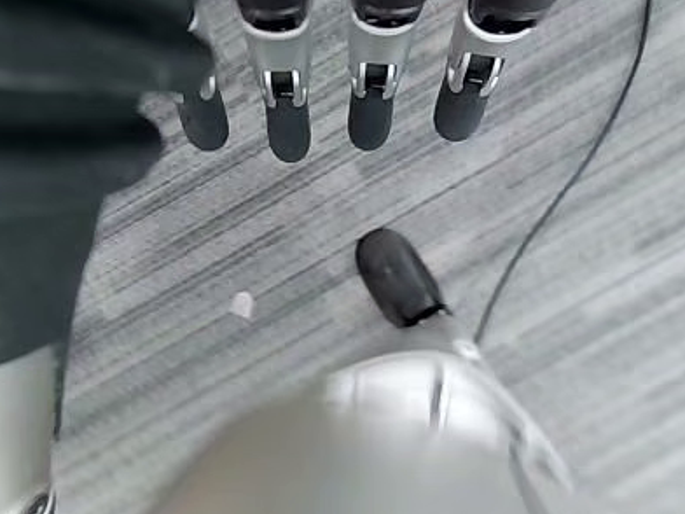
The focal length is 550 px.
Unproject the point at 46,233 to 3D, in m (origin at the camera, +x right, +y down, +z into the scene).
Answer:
(-0.029, -0.002, 0.051)

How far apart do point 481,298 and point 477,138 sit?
0.544ft

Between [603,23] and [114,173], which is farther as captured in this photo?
[603,23]

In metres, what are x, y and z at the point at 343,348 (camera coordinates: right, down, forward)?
(0.000, 0.098, 0.588)

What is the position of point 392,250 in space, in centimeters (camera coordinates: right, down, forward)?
(5.0, -0.6, 57.7)

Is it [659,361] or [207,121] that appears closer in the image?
[207,121]

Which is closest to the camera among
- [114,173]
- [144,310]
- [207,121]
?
[114,173]

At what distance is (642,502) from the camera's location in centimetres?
63.3

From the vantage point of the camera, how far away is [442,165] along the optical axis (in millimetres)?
595

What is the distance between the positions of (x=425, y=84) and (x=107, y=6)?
0.572 meters

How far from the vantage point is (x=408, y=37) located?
16.4 cm

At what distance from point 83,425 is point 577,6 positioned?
67.4cm

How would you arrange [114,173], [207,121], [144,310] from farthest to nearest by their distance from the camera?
[144,310], [207,121], [114,173]

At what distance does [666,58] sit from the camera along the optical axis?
622 mm

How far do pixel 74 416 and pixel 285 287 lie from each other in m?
0.265

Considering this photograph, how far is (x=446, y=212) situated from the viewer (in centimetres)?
59.7

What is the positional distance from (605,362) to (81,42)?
663 millimetres

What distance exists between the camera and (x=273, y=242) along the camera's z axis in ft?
1.888

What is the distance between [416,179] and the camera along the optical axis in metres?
0.592

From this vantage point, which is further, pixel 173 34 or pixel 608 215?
pixel 608 215

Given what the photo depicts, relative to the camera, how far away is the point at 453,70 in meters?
0.158

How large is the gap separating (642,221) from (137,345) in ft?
1.790

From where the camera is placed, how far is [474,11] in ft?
0.405
